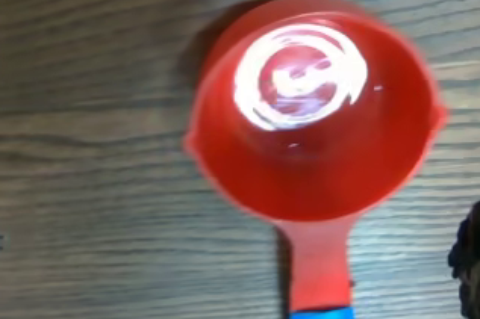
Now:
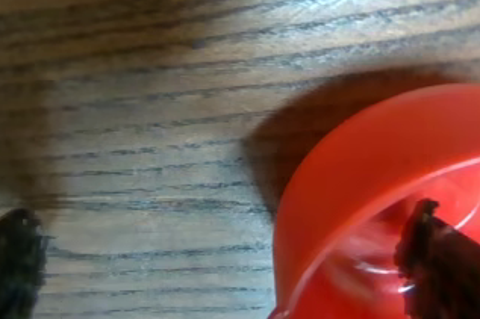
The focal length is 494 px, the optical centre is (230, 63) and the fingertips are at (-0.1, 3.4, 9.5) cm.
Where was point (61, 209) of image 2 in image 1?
[74, 112]
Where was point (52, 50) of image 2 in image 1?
[56, 6]
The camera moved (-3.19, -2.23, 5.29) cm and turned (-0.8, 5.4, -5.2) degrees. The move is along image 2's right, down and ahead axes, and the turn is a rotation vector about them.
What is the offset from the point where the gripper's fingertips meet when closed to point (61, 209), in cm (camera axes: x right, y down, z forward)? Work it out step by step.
Match in image 1: (74, 112)
Lens distortion: small
Without the rotation = (74, 112) rotated by (0.8, -5.4, 5.2) degrees = (18, 90)
Disparity in y = 90 - 209 = -119 px
Pixels from centre = 90 - 63 = 27 px
Depth = (focal length · move down - pixels from centre · move ahead) / disparity = (494 · (-2.23) - 27 · 5.29) / (-119) = (-1101.62 - 142.83) / (-119) = -1244.45 / (-119) = 10.5 cm
Right of the camera = (x - centre x) · depth / focal length = (61 - 230) · 10.5 / 494 = -3.6 cm
Down from the camera = (y - centre y) · depth / focal length = (209 - 63) · 10.5 / 494 = 3.1 cm
Offset = (right, down, depth) - fingertips = (-3.6, 3.1, 10.5) - (-0.1, 3.4, 9.5) = (-3.5, -0.3, 1.0) cm
Between the fingers? maybe
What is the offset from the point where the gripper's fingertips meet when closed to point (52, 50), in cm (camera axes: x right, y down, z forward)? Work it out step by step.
Match in image 1: (56, 6)
Lens distortion: small
Without the rotation = (56, 6) rotated by (0.8, -5.4, 5.2) degrees = (8, -22)
Disparity in y = -22 - 50 = -72 px
Pixels from centre = -22 - 63 = -85 px
Depth = (focal length · move down - pixels from centre · move ahead) / disparity = (494 · (-2.23) - (-85) · 5.29) / (-72) = (-1101.62 - (-449.65)) / (-72) = -651.97 / (-72) = 9.1 cm
Right of the camera = (x - centre x) · depth / focal length = (52 - 230) · 9.1 / 494 = -3.3 cm
Down from the camera = (y - centre y) · depth / focal length = (50 - 63) · 9.1 / 494 = -0.2 cm
Offset = (right, down, depth) - fingertips = (-3.3, -0.2, 9.1) - (-0.1, 3.4, 9.5) = (-3.2, -3.6, -0.4) cm
Between the fingers? no
